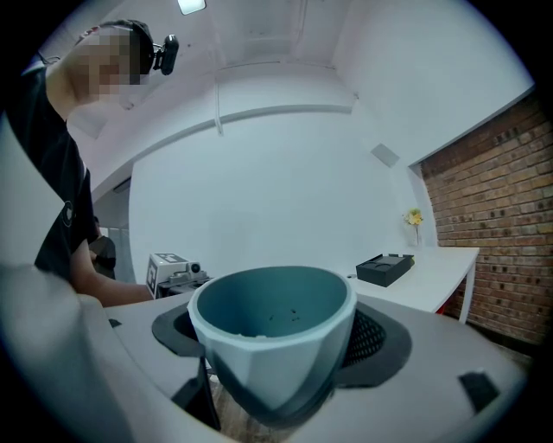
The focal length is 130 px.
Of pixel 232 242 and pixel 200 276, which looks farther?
pixel 232 242

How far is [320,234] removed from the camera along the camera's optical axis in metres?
0.789

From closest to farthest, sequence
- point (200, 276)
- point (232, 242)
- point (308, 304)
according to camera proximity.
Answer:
point (308, 304), point (200, 276), point (232, 242)

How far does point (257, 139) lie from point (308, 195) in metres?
0.540

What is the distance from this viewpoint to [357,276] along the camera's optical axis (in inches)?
26.64

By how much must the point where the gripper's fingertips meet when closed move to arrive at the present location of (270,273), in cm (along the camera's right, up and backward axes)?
(0.2, 1.1, 0.1)

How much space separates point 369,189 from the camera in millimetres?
828

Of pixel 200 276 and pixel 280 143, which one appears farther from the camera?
pixel 280 143

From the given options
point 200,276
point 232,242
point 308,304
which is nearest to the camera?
point 308,304

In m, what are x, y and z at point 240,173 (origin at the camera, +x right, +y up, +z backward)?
(-0.241, 0.328, -0.809)

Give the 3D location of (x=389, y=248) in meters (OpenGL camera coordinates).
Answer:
(0.845, -0.191, -0.798)

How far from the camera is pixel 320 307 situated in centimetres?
9.4

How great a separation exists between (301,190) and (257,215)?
32.2 cm

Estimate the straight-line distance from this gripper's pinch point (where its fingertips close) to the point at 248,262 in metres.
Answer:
0.701

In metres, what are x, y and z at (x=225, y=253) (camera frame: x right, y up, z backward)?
(-0.322, -0.183, -0.763)

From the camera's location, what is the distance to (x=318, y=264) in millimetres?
774

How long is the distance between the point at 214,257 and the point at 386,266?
3.210 feet

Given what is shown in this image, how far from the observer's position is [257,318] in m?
0.102

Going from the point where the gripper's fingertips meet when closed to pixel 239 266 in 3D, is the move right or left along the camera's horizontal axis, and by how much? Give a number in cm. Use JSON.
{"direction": "left", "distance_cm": 22.1}

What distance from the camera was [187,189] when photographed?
0.793 meters

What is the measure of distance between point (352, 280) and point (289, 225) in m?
0.515

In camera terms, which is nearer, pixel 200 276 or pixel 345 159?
pixel 200 276

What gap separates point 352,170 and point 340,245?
21.59 inches

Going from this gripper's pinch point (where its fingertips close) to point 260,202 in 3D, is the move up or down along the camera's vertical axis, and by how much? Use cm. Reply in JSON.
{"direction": "up", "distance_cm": 17.9}

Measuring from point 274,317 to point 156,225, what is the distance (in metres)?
1.111

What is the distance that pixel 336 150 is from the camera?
0.843 m

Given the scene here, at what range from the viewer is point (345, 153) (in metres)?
0.845
